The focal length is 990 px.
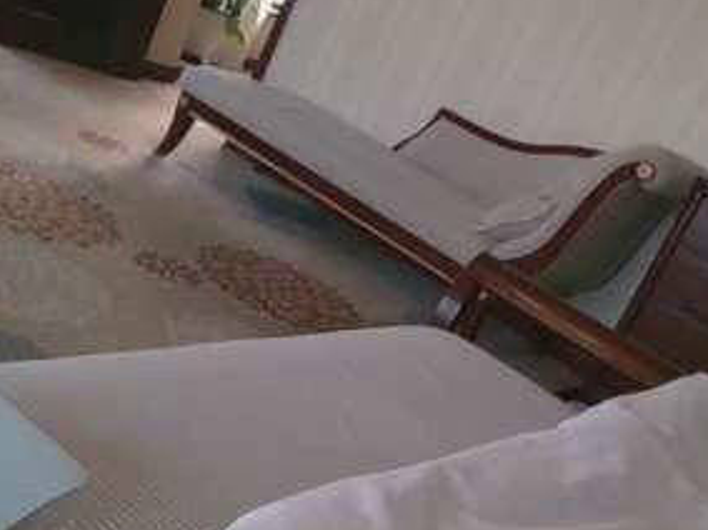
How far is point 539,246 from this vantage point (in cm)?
311.3

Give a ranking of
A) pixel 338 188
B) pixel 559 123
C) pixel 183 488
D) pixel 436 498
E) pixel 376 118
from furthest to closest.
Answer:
1. pixel 376 118
2. pixel 559 123
3. pixel 338 188
4. pixel 183 488
5. pixel 436 498

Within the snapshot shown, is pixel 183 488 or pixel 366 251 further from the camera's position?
pixel 366 251

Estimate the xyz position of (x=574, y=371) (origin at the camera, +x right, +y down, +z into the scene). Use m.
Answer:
(0.829, 0.402, 3.671)

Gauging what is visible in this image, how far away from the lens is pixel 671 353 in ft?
10.34

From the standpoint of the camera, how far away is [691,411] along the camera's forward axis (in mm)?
1308

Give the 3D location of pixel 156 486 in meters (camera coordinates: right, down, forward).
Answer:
(-0.186, 0.210, 0.925)

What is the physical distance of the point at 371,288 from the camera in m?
3.50

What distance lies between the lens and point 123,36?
4.86m

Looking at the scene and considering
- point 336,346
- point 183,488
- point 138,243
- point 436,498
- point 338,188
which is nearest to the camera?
point 436,498

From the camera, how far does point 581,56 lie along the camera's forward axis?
3.81m

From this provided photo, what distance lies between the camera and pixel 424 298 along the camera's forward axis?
3.65m

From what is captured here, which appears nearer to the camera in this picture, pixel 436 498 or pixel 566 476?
pixel 436 498

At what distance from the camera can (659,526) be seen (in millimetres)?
872

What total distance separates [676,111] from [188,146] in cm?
197.4

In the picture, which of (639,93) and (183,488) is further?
(639,93)

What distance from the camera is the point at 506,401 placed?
1605mm

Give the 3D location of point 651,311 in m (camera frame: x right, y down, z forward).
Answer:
(0.972, 0.154, 3.195)

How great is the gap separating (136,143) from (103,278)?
57.98 inches

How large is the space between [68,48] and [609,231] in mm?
2769

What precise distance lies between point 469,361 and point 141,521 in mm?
943

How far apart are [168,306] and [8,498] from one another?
1864 mm

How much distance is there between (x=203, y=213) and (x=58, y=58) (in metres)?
1.63
